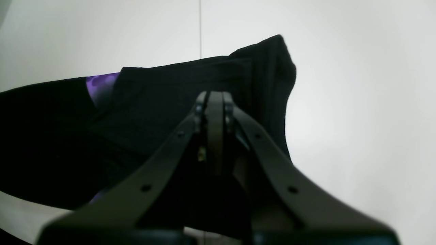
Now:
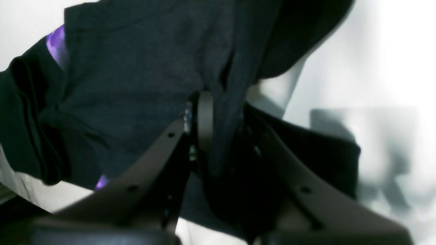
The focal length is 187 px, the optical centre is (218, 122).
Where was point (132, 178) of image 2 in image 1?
on the gripper
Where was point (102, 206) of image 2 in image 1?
on the gripper
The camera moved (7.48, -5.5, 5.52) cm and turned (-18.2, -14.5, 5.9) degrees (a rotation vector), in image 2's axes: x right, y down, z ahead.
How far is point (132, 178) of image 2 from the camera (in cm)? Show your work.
Match in image 1: it moves with the camera, so can't triangulate
Depth by eye ≈ 6.1 cm
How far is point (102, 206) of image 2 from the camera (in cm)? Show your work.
Match in image 1: it moves with the camera, so can't triangulate
Depth by eye ≈ 5.0 cm
